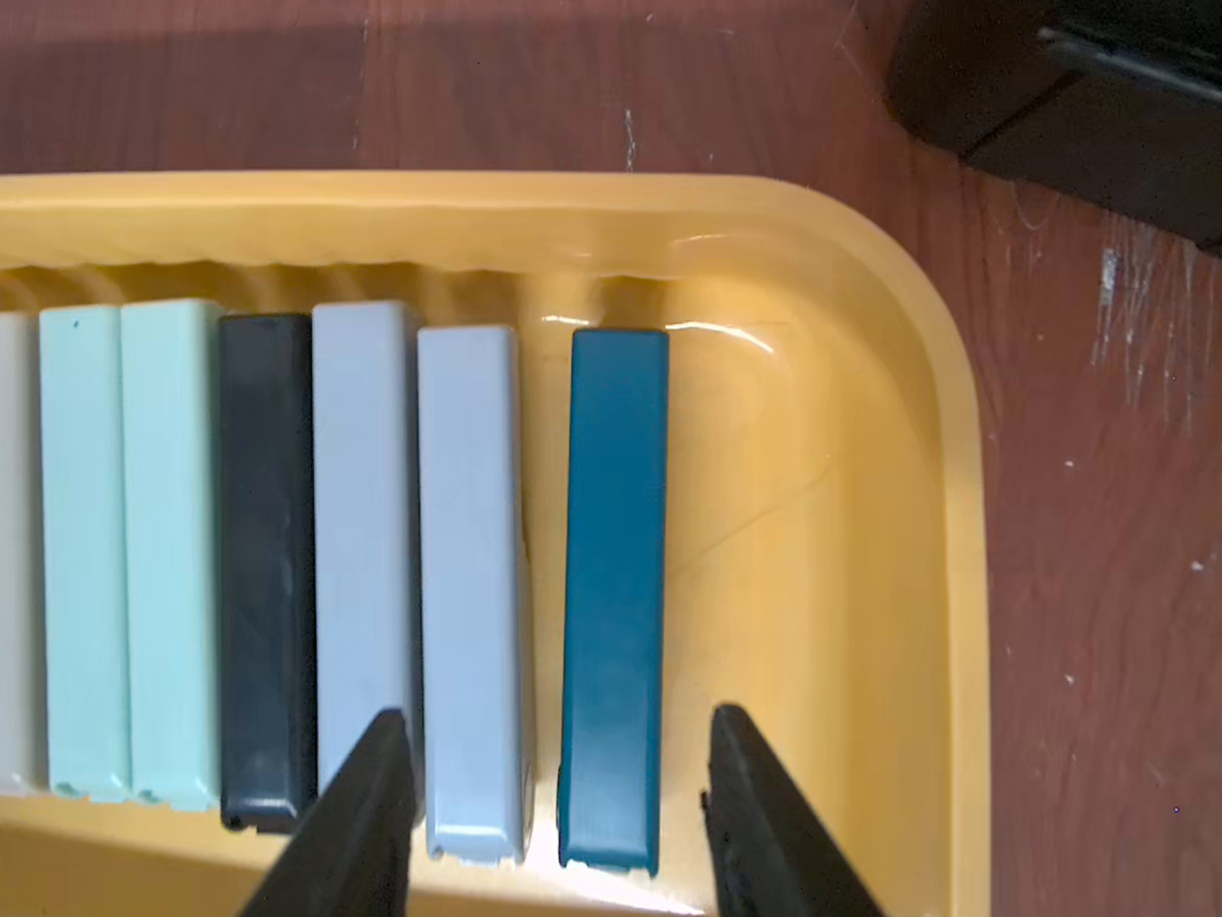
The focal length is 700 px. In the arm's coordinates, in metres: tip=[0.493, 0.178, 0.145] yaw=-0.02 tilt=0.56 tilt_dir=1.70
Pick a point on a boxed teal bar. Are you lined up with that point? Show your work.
Boxed teal bar: pixel (616, 595)
Where the gripper would land: (609, 589)
Offset right in the image ~ 0.002 m
Offset up in the image ~ -0.002 m
Image right, in the arm's axes = (cos(yaw), sin(yaw)) = (cos(-0.02), sin(-0.02)) = (1.000, -0.020)
Image up, in the arm's axes = (-sin(yaw), cos(yaw)) = (0.020, 1.000)
Move = offset right * image right + offset up * image up = 0.002 * (1.000, -0.020) + (-0.002) * (0.020, 1.000) = (0.002, -0.002) m
Target = tip + move = (0.493, 0.178) + (0.002, -0.002) = (0.495, 0.176) m
Length of the move = sqrt(0.002**2 + (-0.002)**2) = 0.003 m
Lined up (within 0.02 m)? 0.003 < 0.02, so yes
